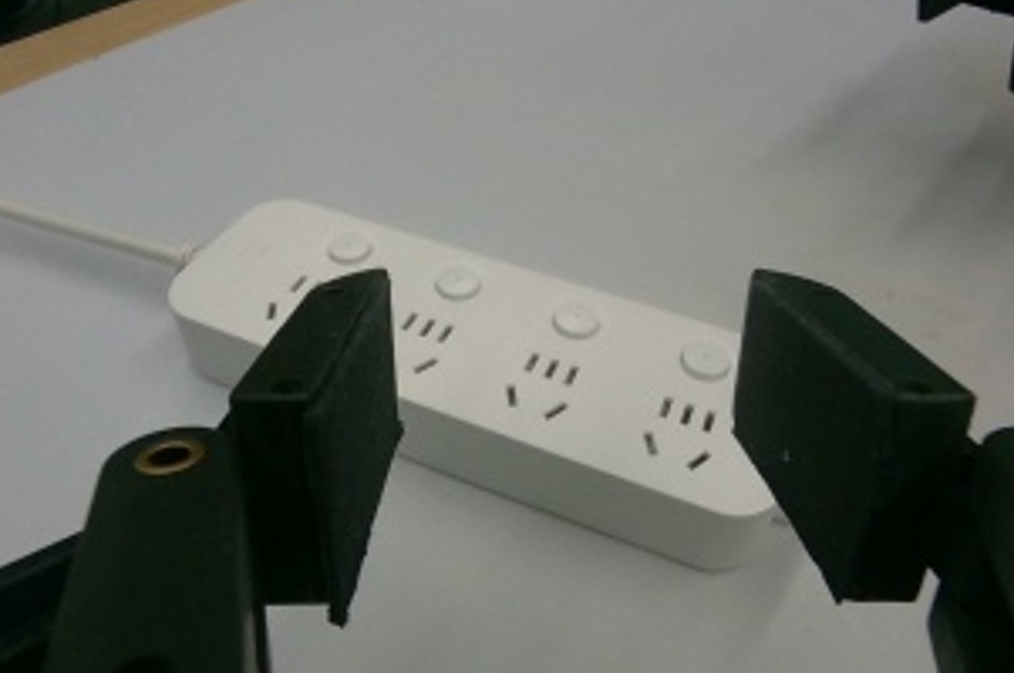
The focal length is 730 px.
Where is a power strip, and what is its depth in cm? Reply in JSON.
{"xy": [564, 385], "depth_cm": 22.1}
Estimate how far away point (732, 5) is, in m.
0.481
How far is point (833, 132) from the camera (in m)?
0.374
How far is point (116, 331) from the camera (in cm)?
27.2
